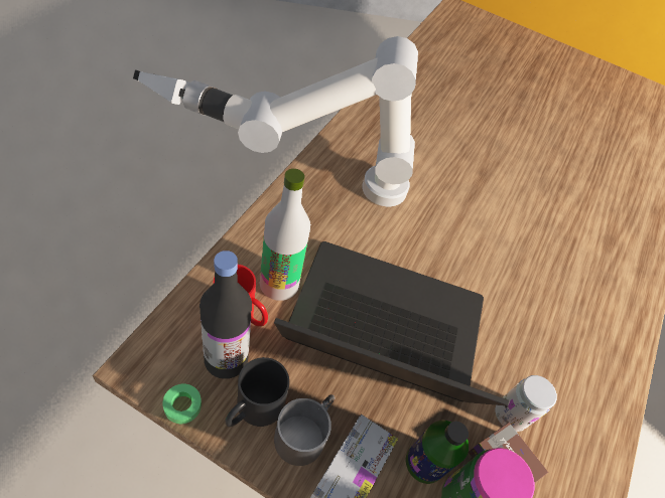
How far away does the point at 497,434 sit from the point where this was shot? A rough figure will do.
89cm.
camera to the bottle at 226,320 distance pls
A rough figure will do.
77cm.
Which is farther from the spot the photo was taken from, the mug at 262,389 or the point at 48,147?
The point at 48,147.
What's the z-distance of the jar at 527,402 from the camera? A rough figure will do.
87cm.
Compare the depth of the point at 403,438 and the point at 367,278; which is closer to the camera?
The point at 403,438.
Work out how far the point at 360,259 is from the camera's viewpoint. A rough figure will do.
110cm.
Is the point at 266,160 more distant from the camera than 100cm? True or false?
True.
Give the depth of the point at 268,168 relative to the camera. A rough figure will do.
228cm.
